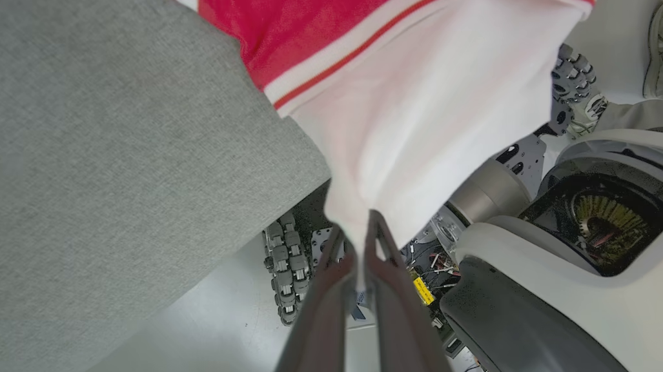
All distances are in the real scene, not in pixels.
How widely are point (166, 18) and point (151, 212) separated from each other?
98 millimetres

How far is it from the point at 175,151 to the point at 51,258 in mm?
87

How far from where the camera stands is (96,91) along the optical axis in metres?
0.14

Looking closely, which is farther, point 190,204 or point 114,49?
point 190,204

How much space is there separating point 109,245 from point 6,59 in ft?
0.32

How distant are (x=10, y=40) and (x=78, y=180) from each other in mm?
65

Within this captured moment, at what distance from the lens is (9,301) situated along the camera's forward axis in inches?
7.01

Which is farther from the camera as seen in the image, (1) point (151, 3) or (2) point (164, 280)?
(2) point (164, 280)

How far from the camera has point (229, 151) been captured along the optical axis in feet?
0.56

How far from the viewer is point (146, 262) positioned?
7.39 inches

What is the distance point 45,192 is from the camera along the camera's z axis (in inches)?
6.18

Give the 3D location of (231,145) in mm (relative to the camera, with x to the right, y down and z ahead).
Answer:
(-52, -21, 171)

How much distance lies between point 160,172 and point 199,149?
2.3 cm

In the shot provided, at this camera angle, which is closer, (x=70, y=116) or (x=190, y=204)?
(x=70, y=116)

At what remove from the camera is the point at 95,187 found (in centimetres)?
16.2

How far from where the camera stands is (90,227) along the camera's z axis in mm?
169

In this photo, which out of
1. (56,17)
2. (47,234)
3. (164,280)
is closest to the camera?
(56,17)

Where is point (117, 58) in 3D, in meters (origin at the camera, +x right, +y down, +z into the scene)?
(-0.093, -0.056, 0.140)

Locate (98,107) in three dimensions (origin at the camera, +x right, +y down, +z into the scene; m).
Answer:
(-0.106, -0.036, 0.147)

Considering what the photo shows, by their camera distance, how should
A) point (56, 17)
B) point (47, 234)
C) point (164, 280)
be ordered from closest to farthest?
point (56, 17)
point (47, 234)
point (164, 280)

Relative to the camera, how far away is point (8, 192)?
0.15 metres

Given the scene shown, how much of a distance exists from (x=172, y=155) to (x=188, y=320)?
644mm

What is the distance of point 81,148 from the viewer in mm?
153
